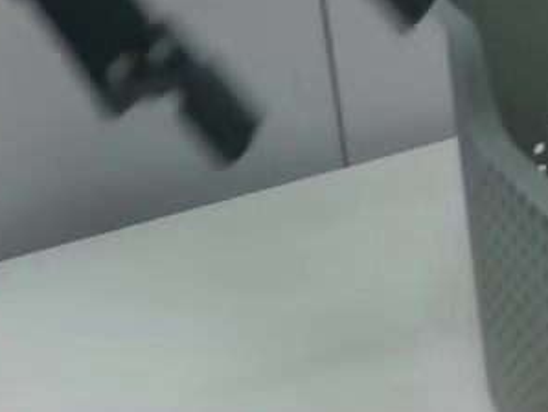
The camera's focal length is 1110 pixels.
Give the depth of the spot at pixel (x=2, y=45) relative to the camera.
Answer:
71.5 centimeters
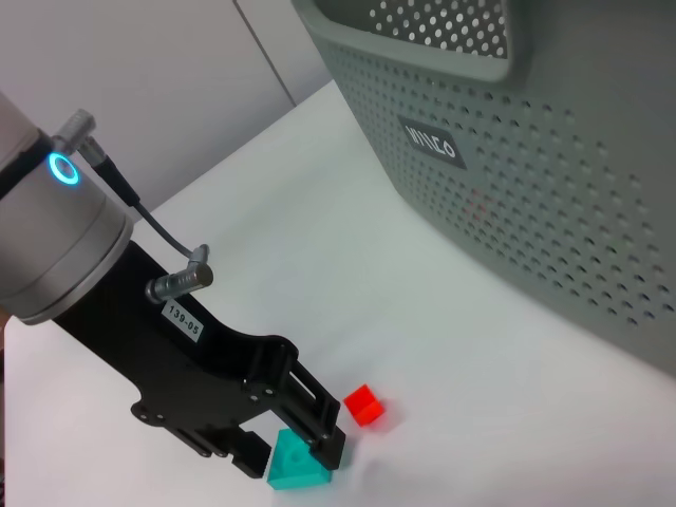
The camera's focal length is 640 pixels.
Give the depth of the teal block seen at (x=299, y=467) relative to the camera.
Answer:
32.4 centimeters
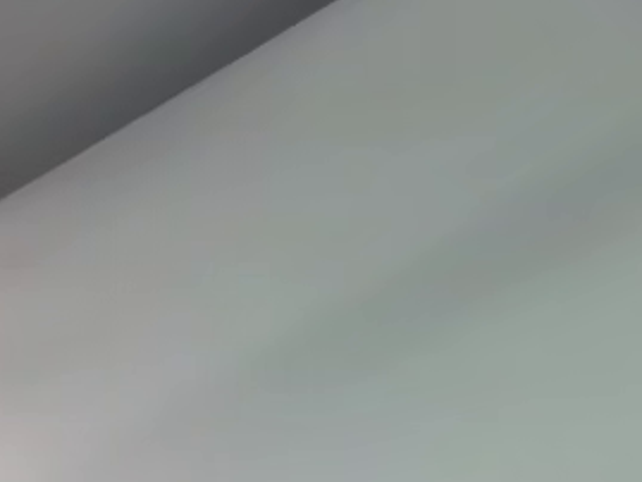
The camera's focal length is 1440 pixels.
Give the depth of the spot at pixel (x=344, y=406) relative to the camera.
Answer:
45.9 centimeters
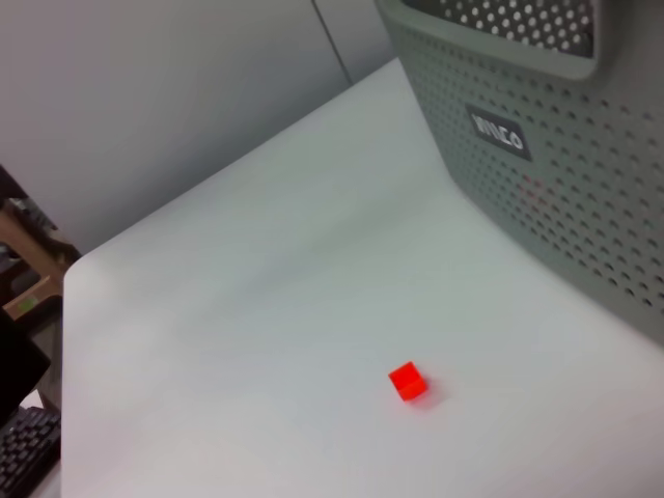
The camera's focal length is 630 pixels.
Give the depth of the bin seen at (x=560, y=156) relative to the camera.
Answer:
27.0 centimeters
